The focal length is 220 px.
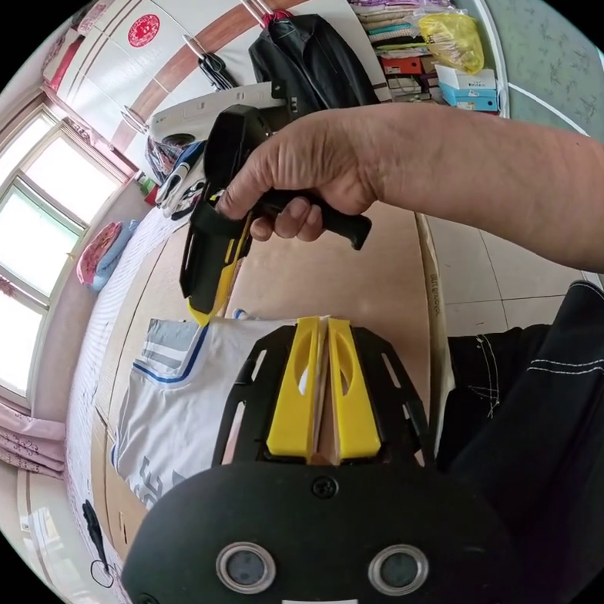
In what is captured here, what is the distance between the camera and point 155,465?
0.952 ft

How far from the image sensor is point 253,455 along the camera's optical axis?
56 millimetres

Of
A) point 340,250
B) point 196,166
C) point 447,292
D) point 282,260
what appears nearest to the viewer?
point 340,250

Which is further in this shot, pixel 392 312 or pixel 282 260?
pixel 282 260

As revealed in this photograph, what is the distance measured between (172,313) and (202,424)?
31.7 centimetres

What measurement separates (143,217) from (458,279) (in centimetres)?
375.1

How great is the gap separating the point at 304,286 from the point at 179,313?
0.34 meters

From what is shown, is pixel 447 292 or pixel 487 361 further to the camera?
pixel 447 292

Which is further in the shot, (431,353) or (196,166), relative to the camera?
(196,166)

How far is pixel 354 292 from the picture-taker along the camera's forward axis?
10.31 inches

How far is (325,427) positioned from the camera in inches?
7.79

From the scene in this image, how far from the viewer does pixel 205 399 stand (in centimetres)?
29.0

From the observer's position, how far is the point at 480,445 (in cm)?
13.4

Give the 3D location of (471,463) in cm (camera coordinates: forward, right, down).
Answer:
(12.8, 16.0, 15.1)

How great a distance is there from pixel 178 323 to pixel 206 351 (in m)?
0.18

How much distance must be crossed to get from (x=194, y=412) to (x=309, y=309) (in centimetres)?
24.3

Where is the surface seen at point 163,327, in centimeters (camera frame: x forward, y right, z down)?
(46.9, -33.9, 5.5)

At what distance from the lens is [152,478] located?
27.9 centimetres

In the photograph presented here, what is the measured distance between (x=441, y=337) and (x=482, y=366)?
7.0 cm

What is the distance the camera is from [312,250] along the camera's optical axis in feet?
1.09

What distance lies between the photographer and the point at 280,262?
13.99 inches

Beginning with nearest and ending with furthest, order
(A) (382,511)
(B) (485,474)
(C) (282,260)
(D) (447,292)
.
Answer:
1. (A) (382,511)
2. (B) (485,474)
3. (C) (282,260)
4. (D) (447,292)

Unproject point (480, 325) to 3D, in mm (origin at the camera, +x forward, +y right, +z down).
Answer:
(738, 771, 87)
